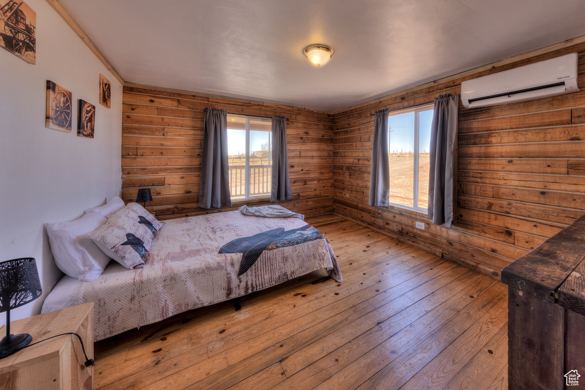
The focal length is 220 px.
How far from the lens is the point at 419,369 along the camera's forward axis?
148 centimetres

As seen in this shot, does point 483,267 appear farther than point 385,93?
No

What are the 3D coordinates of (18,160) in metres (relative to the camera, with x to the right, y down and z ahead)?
(-1.59, -0.20, 1.30)

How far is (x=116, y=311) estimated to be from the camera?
62.1 inches

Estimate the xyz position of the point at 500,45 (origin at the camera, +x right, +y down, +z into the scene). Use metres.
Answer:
(1.99, -1.43, 2.13)

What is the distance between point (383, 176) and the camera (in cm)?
391

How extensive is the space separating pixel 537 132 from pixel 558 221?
2.95ft

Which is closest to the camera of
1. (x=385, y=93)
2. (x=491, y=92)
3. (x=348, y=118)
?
(x=491, y=92)

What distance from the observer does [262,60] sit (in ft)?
8.25

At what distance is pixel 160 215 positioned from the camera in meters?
3.66

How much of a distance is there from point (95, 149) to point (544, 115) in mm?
4606

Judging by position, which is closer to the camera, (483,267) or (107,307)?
(107,307)

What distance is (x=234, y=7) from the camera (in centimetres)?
166

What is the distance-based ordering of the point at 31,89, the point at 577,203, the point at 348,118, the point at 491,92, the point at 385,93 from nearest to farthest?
1. the point at 31,89
2. the point at 577,203
3. the point at 491,92
4. the point at 385,93
5. the point at 348,118

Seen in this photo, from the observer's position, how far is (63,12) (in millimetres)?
1707

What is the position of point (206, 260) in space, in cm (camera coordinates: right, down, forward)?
(-74, 57, 194)

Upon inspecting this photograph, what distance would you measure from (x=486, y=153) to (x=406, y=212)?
1357 millimetres

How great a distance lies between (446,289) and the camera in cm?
237

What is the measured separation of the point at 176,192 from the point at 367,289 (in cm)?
325

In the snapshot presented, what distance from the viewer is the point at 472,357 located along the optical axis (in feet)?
5.14

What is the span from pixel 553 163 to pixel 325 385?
2.89 m

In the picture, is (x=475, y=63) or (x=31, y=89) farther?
(x=475, y=63)

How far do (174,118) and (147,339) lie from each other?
313cm
